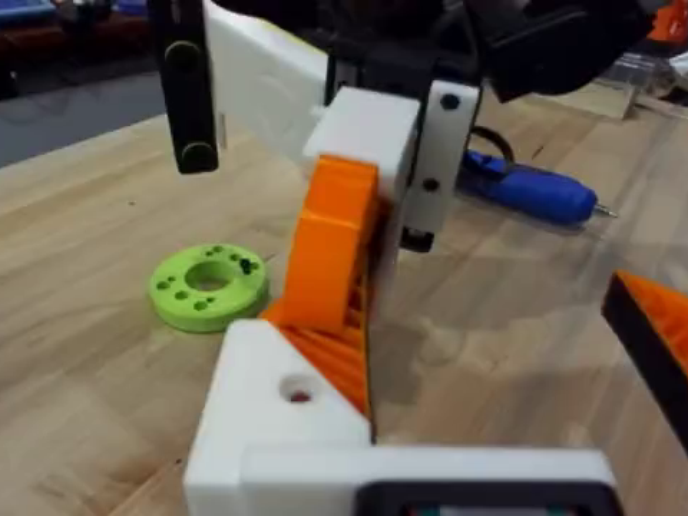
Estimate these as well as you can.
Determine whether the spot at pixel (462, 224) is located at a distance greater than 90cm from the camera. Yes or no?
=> No.
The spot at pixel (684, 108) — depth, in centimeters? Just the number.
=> 82.2
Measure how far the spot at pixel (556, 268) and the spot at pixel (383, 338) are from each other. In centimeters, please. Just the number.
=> 19.0
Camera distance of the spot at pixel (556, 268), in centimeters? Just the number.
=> 47.0
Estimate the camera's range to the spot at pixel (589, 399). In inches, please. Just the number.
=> 13.9
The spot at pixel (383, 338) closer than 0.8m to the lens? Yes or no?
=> Yes.
